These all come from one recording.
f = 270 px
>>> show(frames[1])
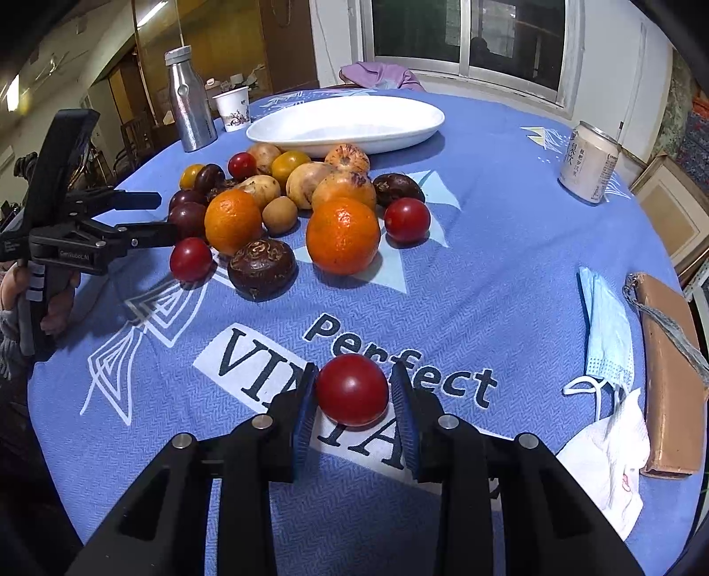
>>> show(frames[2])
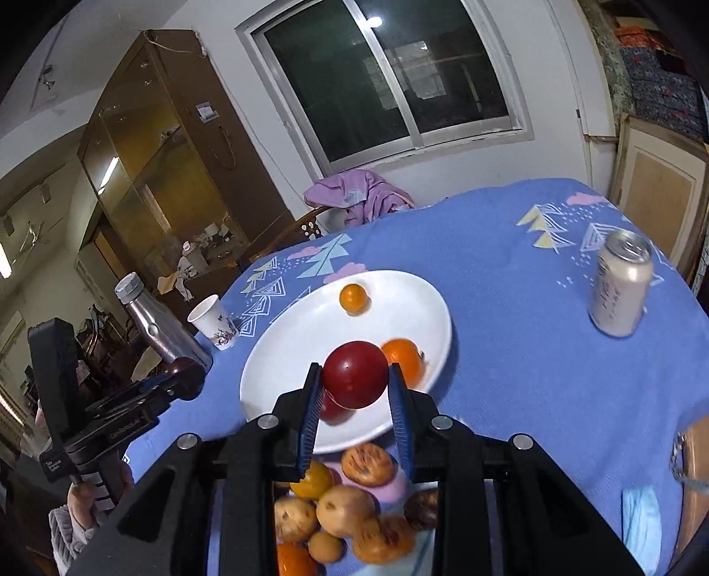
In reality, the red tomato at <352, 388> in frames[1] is 30 mm wide.
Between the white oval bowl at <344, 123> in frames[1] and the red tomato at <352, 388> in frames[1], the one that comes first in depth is the red tomato.
